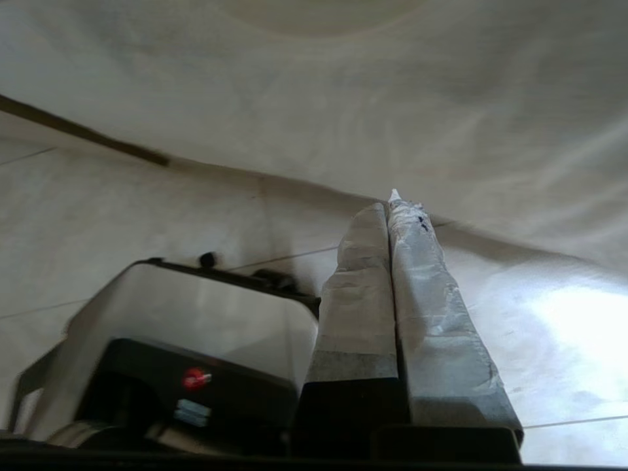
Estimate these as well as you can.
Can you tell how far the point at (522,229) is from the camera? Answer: approx. 13.0 in
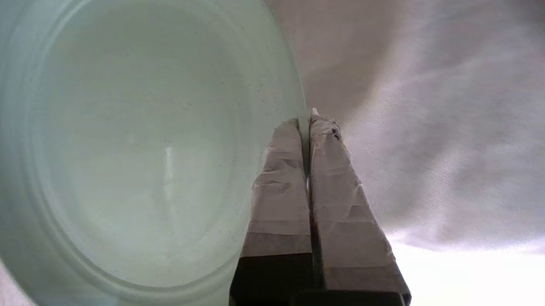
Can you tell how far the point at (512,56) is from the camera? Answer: approx. 5.3 in
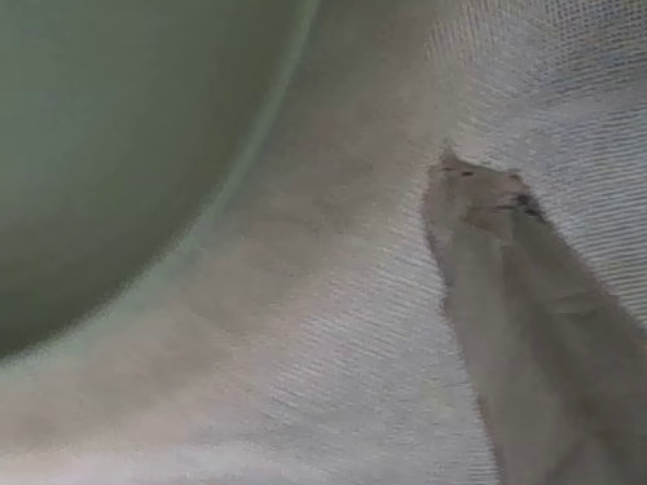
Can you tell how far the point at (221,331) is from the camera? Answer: approx. 5.8 in
